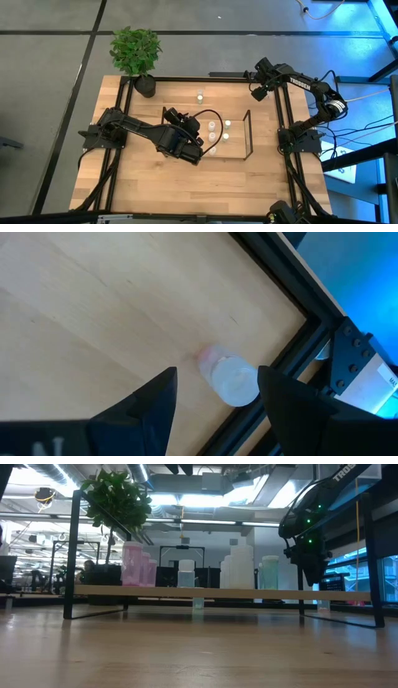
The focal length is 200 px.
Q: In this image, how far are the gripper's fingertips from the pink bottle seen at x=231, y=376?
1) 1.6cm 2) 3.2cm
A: 2)
